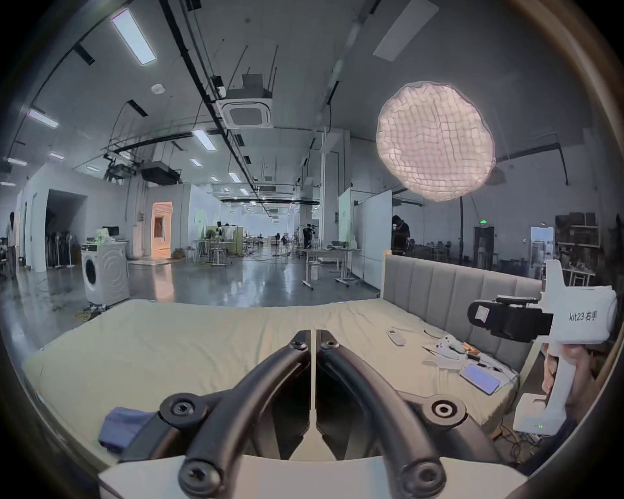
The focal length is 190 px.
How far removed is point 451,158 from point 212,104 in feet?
13.990

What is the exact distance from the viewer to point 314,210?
7434mm

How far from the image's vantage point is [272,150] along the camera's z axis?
23.304 ft

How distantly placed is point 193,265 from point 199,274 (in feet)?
4.144

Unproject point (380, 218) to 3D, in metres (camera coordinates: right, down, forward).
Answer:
(1.235, -0.563, 3.231)

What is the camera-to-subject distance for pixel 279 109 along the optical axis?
186.06 inches

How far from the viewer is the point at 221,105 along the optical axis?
2.405m

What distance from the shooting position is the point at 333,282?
405.0 centimetres

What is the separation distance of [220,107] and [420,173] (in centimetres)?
340.8

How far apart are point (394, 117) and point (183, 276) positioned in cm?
483.7

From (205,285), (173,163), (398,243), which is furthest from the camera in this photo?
(173,163)

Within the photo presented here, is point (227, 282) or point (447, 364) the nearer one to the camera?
point (447, 364)

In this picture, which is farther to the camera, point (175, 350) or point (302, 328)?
point (302, 328)

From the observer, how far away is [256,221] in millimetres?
7067

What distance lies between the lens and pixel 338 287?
355.5 cm

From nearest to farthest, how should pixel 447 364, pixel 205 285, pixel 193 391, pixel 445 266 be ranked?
1. pixel 193 391
2. pixel 447 364
3. pixel 445 266
4. pixel 205 285

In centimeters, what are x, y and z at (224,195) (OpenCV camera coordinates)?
(-359.5, -222.4, 693.7)

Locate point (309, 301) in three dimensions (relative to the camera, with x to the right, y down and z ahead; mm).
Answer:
(-46, 791, 2796)

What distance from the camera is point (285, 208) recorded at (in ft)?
23.994

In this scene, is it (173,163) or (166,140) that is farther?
(173,163)

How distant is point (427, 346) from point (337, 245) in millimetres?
3355

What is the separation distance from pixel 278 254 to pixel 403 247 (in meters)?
4.450

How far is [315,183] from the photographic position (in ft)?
24.311
